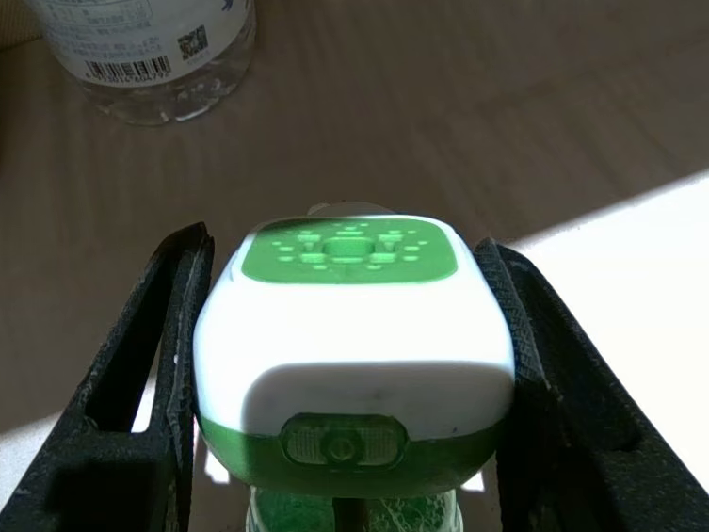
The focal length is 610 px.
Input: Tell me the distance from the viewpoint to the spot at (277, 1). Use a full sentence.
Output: From the look of it, the spot at (277, 1) is 9.2 in from the camera.
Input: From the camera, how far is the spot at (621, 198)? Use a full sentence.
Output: Looking through the camera, the spot at (621, 198) is about 7.9 in away.
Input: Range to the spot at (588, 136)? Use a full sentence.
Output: In this image, the depth of the spot at (588, 136) is roughly 8.3 in.
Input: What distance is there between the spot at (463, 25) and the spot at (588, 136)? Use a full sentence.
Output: The segment joining the spot at (463, 25) and the spot at (588, 136) has a length of 2.4 in.
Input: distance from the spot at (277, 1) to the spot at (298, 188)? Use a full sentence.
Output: A string stretched from the spot at (277, 1) to the spot at (298, 188) would measure 3.3 in.
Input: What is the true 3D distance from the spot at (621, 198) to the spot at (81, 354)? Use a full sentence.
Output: The distance from the spot at (621, 198) to the spot at (81, 354) is 7.0 in.
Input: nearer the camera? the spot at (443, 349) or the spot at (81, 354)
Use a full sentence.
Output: Of the spot at (443, 349) and the spot at (81, 354), the one in front from the camera's view is the spot at (443, 349).
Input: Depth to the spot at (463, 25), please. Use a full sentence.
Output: From the viewpoint of this photo, the spot at (463, 25) is 9.0 in away.
